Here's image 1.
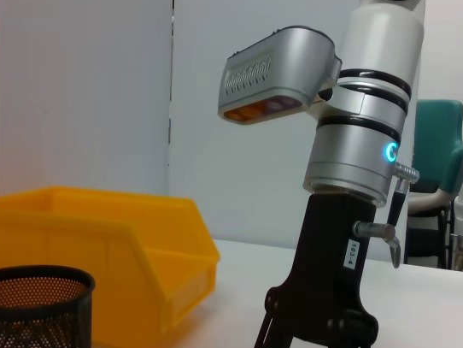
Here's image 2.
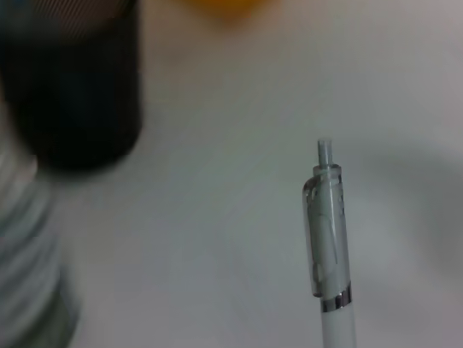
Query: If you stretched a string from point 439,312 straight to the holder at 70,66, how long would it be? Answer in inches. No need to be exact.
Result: about 9 inches
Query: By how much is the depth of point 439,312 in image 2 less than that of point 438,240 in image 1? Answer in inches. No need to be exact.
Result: 83 inches
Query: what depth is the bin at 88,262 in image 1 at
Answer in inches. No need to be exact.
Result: about 18 inches
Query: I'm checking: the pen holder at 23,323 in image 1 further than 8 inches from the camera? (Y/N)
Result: Y
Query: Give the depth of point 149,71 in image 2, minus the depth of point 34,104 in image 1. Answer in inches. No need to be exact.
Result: -9 inches
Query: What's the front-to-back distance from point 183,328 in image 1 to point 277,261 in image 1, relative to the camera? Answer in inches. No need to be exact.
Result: about 10 inches
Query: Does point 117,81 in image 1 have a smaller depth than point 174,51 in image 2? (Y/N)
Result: N
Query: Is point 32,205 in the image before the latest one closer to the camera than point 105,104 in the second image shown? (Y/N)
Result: N
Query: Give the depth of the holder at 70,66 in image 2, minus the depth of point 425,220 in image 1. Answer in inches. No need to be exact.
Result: -89 inches
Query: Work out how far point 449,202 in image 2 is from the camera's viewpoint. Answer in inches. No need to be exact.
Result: about 13 inches
